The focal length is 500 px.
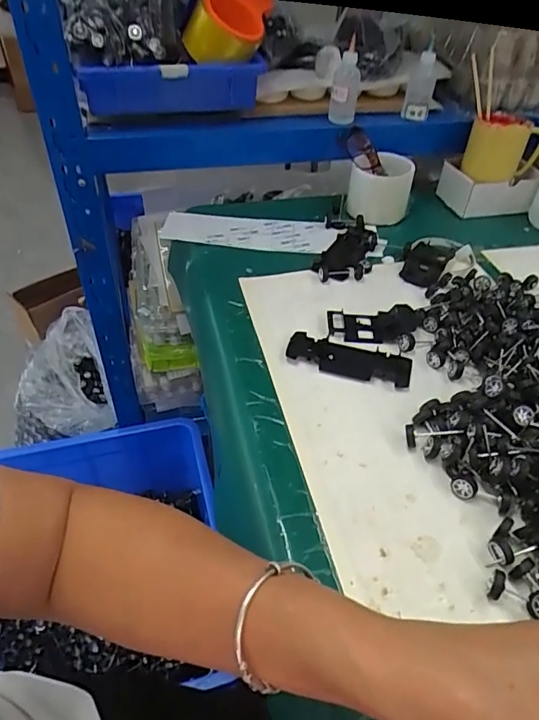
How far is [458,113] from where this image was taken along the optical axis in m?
0.785

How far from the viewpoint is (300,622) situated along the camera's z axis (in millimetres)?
233

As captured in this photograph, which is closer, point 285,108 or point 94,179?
point 94,179

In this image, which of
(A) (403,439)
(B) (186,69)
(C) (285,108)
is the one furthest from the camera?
(C) (285,108)

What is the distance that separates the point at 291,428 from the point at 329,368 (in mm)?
86

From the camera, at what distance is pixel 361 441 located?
44.4 centimetres

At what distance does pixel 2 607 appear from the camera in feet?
0.893

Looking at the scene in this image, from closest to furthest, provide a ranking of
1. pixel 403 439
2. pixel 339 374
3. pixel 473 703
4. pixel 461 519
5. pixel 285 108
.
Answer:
pixel 473 703 < pixel 461 519 < pixel 403 439 < pixel 339 374 < pixel 285 108

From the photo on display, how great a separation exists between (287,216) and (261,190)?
333 millimetres

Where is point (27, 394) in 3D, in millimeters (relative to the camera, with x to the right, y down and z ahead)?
(-553, 80, 1148)

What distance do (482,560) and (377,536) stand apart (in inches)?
3.03

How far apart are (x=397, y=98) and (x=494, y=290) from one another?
41.9 centimetres

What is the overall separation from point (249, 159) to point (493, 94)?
1.202ft

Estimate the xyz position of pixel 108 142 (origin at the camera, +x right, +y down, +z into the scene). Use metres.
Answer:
(-0.211, -0.284, 0.656)

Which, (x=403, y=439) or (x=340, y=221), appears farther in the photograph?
(x=340, y=221)

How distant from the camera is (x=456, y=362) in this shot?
0.505 m

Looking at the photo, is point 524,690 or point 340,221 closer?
point 524,690

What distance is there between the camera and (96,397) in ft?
3.876

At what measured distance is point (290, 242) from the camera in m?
0.684

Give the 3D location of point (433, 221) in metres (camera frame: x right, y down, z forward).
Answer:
(0.246, -0.208, 0.752)

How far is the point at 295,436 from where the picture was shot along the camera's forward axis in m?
0.449

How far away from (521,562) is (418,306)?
29.9 cm

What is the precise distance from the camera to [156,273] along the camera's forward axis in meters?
1.079
